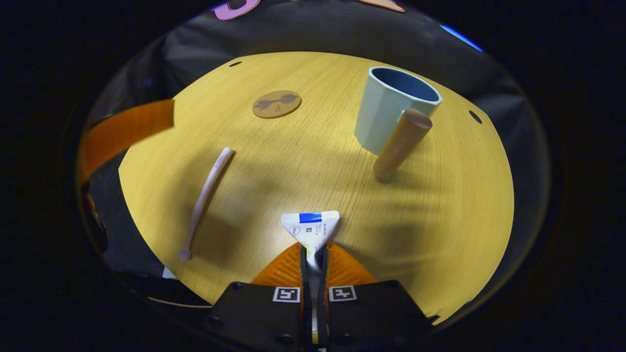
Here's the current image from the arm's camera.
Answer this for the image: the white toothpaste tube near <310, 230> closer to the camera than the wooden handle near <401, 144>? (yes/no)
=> no
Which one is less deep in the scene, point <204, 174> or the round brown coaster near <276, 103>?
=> It's point <204, 174>.
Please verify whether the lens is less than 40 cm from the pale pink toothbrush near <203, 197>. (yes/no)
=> yes
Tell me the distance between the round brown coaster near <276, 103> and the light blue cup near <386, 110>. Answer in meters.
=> approx 0.182 m
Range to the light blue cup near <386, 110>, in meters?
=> The light blue cup near <386, 110> sits about 0.114 m away.
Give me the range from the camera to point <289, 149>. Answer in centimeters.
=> It's 18.6 cm away.
